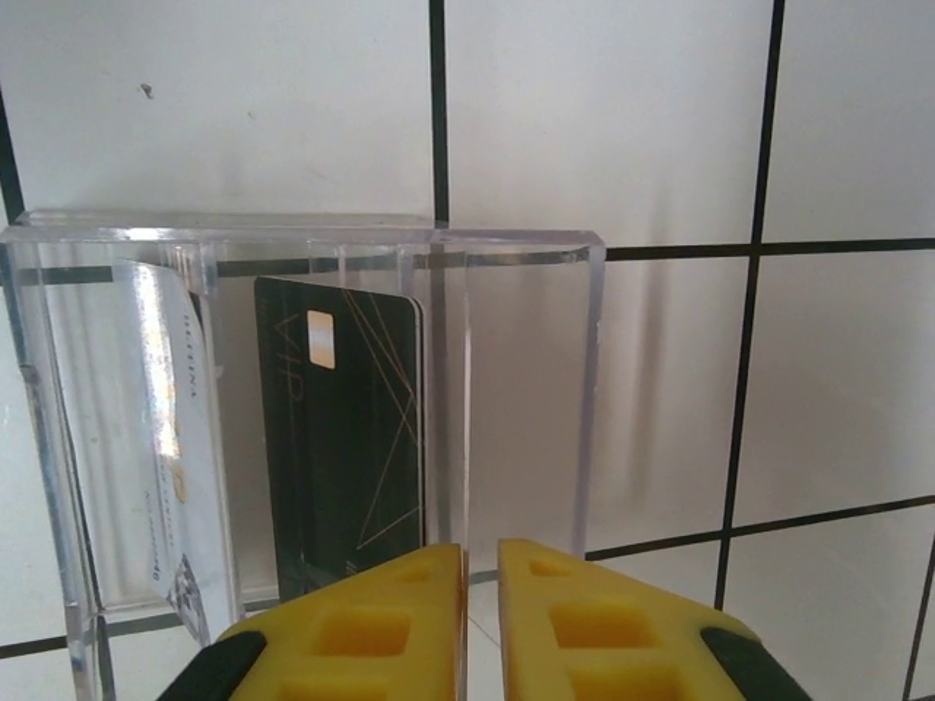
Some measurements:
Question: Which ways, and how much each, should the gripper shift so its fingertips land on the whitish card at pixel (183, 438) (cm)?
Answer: That's 5.8 centimeters to the left, 0.8 centimeters up and 2.5 centimeters forward.

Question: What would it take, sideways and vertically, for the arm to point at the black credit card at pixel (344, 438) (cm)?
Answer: Just 2.6 centimeters to the left and 0.7 centimeters up.

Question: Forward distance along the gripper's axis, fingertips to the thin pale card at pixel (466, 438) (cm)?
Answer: Estimated 7.2 centimeters.

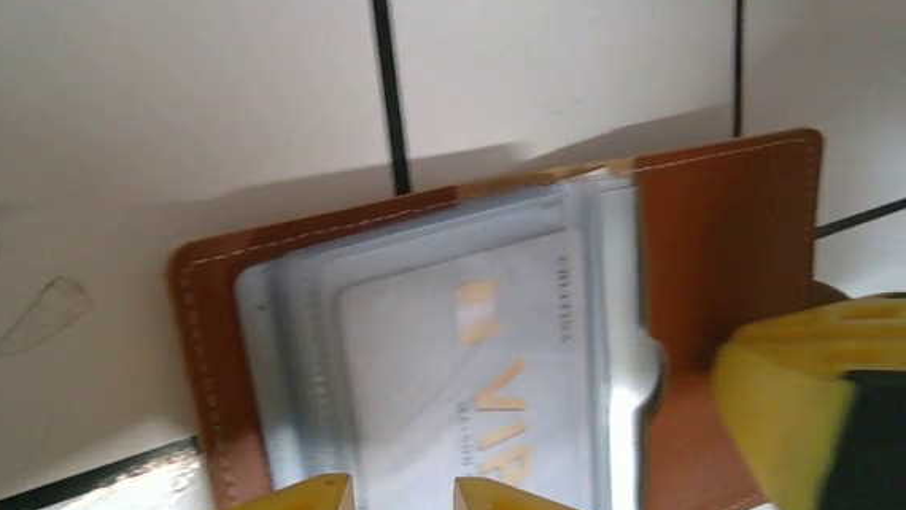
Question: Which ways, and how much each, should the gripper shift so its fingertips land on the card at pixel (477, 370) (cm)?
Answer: That's 1.4 centimeters to the right, 0.3 centimeters up and 3.1 centimeters forward.

